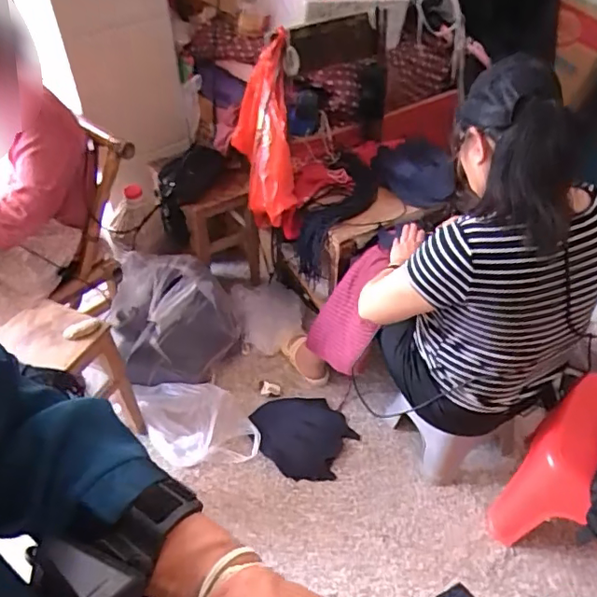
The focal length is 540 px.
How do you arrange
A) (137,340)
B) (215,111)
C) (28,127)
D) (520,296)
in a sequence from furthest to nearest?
(215,111)
(137,340)
(28,127)
(520,296)

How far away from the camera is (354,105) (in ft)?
4.950

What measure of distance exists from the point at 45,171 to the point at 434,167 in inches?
39.22

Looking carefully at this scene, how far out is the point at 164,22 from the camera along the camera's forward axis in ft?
6.251

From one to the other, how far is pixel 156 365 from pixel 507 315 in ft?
3.127

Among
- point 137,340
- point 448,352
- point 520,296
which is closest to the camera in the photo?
point 520,296

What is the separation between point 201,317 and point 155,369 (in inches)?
7.60

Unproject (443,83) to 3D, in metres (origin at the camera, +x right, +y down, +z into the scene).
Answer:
(0.448, -0.664, 1.690)

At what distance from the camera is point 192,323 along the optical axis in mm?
1565

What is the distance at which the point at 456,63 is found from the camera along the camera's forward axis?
5.438 ft

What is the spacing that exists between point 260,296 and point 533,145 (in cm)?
104.5

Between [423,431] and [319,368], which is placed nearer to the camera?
[423,431]

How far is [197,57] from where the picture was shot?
1.919 meters

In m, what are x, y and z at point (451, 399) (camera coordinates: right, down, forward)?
(0.322, 0.213, 1.142)

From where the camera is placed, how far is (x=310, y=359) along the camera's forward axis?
158.2 centimetres

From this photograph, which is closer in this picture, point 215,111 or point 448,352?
point 448,352

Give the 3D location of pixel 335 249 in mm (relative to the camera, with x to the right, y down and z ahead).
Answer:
(95, -127, 1412)

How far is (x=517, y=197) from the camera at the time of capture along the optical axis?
0.883 m

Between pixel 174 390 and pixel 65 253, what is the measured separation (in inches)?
18.65

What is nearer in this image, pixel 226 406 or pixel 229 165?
pixel 226 406

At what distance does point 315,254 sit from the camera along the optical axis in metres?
1.474

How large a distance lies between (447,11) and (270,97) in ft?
2.018

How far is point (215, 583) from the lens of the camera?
0.943 feet
